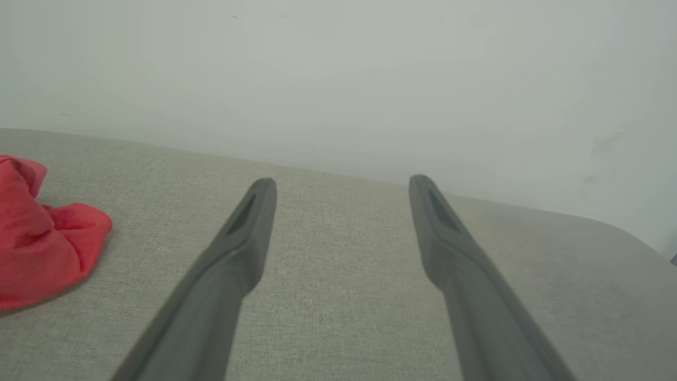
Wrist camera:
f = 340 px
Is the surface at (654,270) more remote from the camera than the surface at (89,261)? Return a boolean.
True

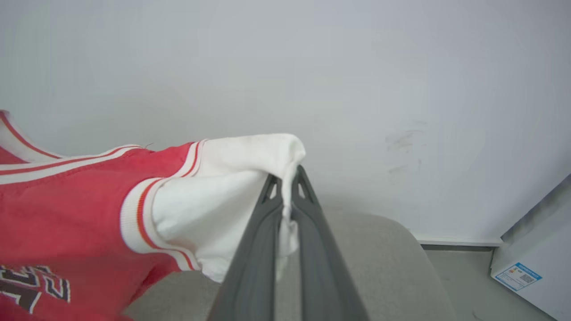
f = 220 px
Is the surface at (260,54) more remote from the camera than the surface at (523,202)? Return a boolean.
False

